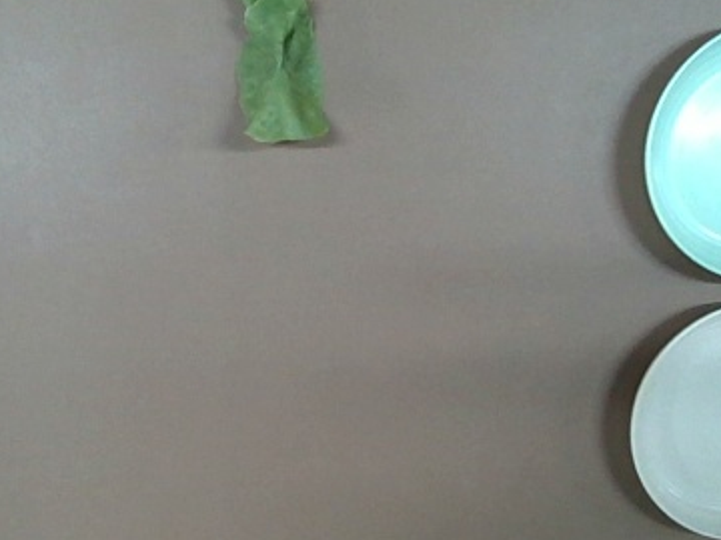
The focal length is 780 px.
Seen from the camera, point (263, 277) lies at a depth of 0.613 m.
The estimated depth of point (509, 167) from the camera is 0.627 m.
The vector from point (255, 407) to point (539, 335) has a length of 0.237 m.
From the lens, point (111, 99) is about 0.584 m away.
